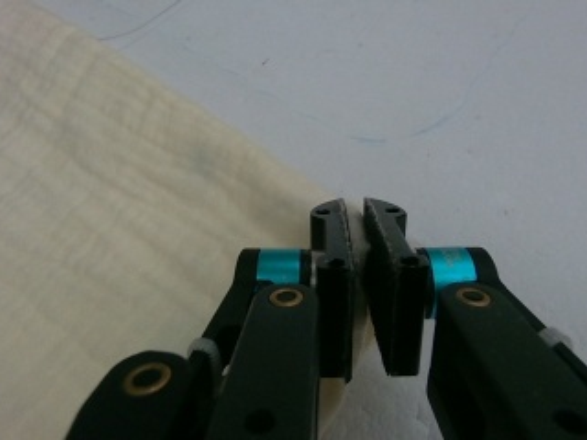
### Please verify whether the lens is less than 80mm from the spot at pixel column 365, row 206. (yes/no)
no

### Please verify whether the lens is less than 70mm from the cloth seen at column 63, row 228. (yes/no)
no

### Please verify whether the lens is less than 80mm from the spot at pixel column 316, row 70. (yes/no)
no

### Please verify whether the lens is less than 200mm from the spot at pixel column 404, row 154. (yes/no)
yes

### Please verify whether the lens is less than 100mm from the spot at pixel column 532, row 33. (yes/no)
no

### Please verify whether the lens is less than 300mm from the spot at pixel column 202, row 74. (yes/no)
yes

